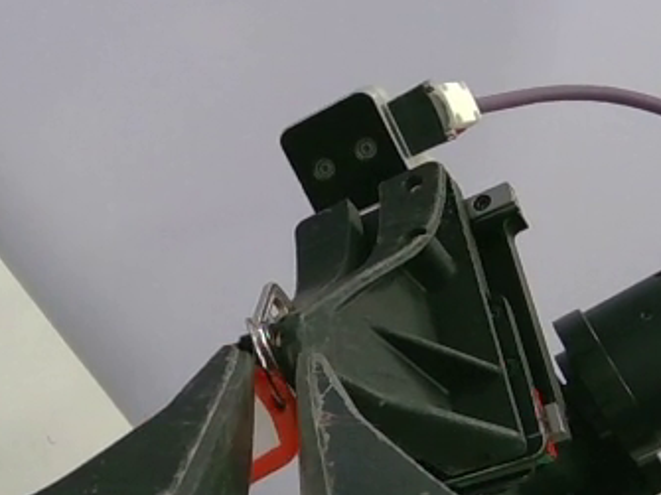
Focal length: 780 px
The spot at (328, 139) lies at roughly 29 centimeters from the camera.
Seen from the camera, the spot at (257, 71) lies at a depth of 76 centimeters.
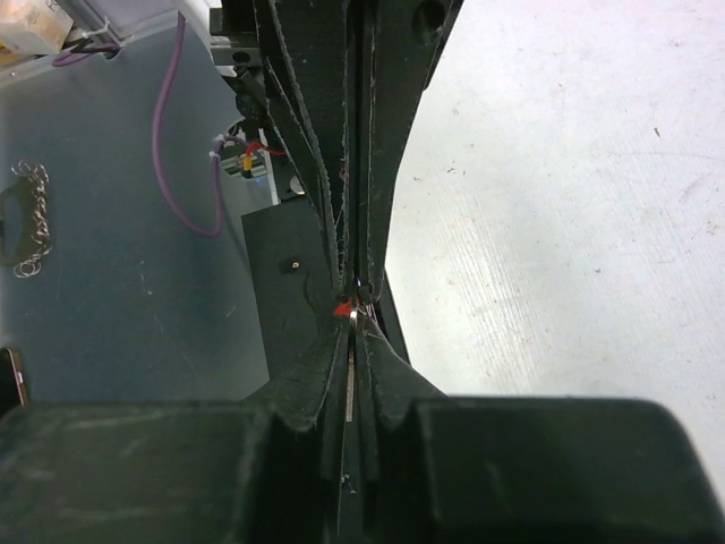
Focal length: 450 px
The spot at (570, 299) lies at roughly 47 centimeters from the camera.
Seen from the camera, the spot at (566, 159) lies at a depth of 52 centimeters.
